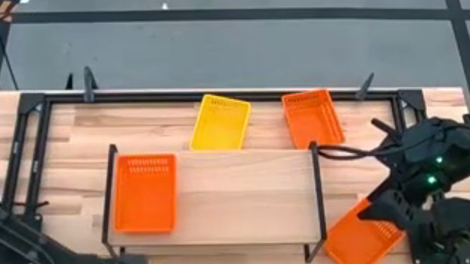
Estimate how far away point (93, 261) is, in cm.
61.3
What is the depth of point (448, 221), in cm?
90.3
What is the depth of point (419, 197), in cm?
72.2
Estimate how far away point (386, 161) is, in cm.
70.4
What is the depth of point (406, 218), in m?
0.676
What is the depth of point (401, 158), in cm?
70.6
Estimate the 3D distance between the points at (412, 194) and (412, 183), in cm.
1.8
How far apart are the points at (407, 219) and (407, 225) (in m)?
0.009
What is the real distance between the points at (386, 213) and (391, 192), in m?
0.031
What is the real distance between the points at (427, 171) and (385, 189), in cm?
6.7
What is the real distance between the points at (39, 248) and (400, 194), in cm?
50.4
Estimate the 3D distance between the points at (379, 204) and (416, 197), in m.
0.082
